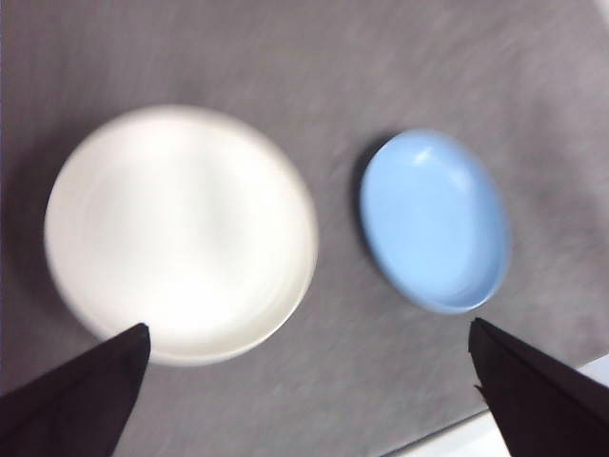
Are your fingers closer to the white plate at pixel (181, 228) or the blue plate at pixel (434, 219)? the white plate
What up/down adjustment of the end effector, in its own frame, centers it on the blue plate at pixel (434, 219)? down by 3.6 inches
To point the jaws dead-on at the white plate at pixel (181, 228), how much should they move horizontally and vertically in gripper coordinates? left by 4.3 inches, then down by 2.1 inches
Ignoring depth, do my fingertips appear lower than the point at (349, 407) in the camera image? no
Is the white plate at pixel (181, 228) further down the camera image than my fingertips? no
